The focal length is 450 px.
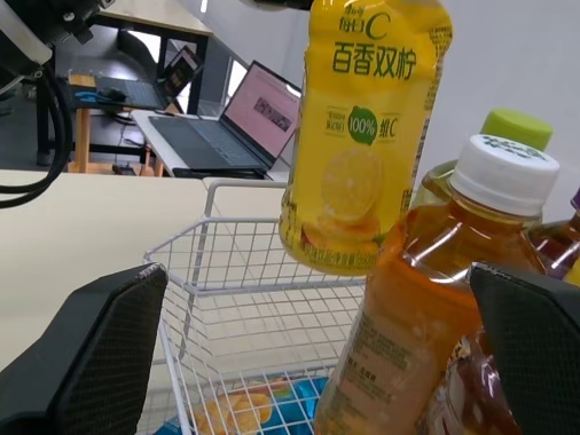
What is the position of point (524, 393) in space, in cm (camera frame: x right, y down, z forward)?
(4.4, 3.3, 8.2)

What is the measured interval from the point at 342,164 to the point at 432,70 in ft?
0.176

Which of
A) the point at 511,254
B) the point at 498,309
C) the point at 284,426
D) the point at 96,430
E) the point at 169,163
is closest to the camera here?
the point at 96,430

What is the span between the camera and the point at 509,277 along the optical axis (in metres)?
0.090

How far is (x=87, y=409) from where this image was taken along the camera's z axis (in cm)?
6.3

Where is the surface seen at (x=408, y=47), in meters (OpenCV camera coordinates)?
(0.047, -0.068, 0.181)

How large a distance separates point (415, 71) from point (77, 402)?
17.0cm

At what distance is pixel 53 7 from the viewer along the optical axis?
249mm

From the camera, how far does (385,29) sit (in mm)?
180

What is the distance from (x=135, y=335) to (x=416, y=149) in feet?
0.524

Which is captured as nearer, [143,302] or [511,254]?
[143,302]

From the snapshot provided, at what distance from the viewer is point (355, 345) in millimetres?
215

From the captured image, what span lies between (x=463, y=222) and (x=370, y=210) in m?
0.044

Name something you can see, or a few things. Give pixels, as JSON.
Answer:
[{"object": "laptop", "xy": [260, 109]}]

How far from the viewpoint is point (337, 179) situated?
8.05 inches

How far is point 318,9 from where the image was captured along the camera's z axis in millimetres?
189

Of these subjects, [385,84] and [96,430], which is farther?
[385,84]

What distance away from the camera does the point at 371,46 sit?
0.183 metres
